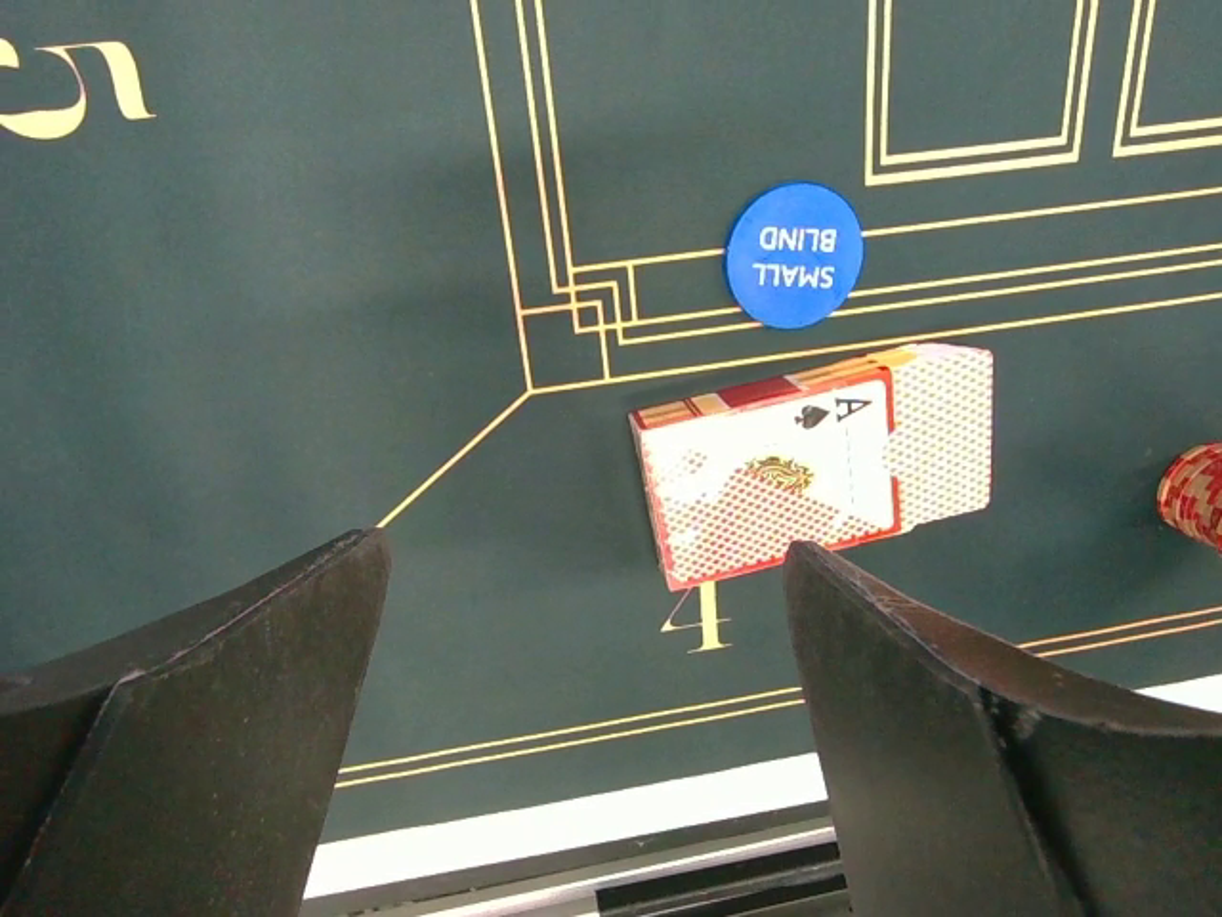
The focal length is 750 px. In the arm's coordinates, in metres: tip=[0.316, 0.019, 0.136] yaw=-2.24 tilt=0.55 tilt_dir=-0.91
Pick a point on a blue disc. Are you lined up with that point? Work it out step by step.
Blue disc: at (795, 249)
Going straight down, the gripper lands at: (547, 393)
Error right in the image ≈ 0.086 m
Error up in the image ≈ 0.049 m
Image right, in the arm's axes = (cos(yaw), sin(yaw)) = (cos(-2.24), sin(-2.24)) = (-0.620, -0.784)
Image up, in the arm's axes = (-sin(yaw), cos(yaw)) = (0.784, -0.620)
Move = error right × image right + error up × image up = 0.086 × (-0.620, -0.784) + 0.049 × (0.784, -0.620) = (-0.015, -0.098) m
New position = tip + move = (0.316, 0.019) + (-0.015, -0.098) = (0.301, -0.079) m
Distance to move = √((-0.015)² + (-0.098)²) = 0.099 m
Lined up (within 0.02 m)? 0.099 ≥ 0.02, so no
